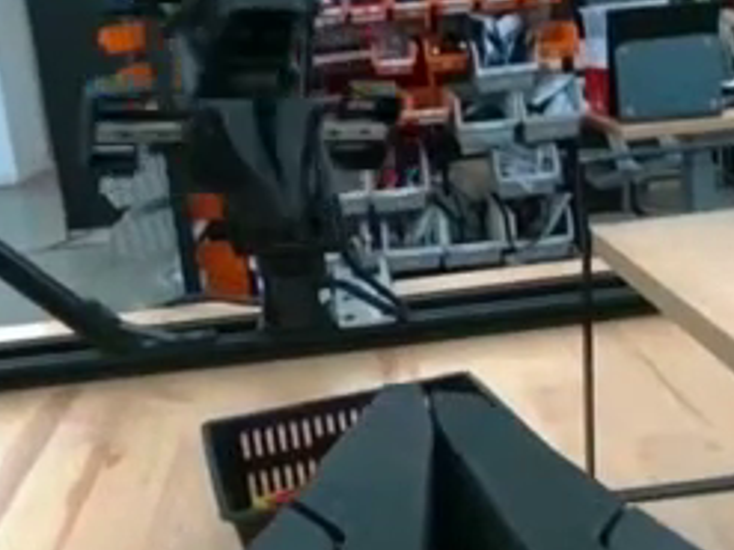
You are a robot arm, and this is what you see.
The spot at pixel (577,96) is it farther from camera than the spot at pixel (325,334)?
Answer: Yes.
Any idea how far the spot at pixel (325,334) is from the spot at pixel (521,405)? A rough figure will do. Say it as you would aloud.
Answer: Nineteen centimetres.
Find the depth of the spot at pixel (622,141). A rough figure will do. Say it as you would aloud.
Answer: Two hundred twenty-two centimetres.
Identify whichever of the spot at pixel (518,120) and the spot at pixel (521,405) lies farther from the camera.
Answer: The spot at pixel (518,120).
